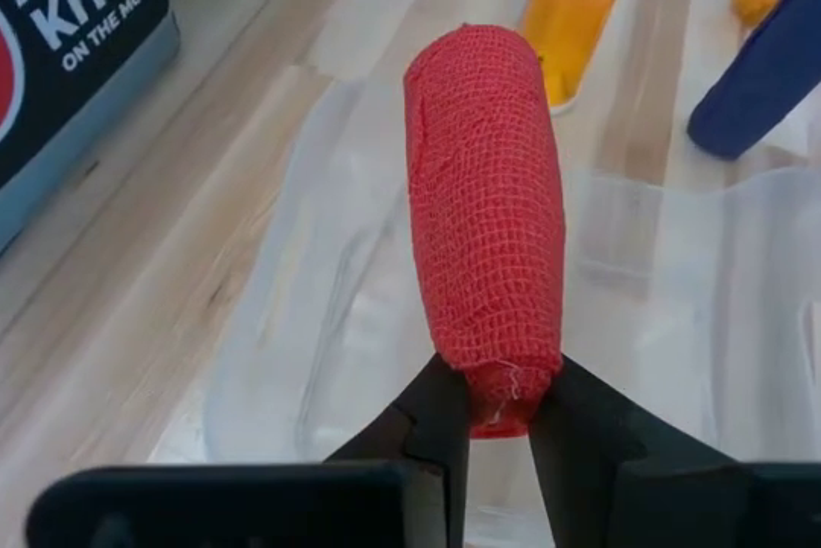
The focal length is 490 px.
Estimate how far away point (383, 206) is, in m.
0.247
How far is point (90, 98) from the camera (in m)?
0.221
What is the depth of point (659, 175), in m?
0.282
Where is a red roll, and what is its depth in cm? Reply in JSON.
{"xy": [481, 151], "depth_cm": 10.6}
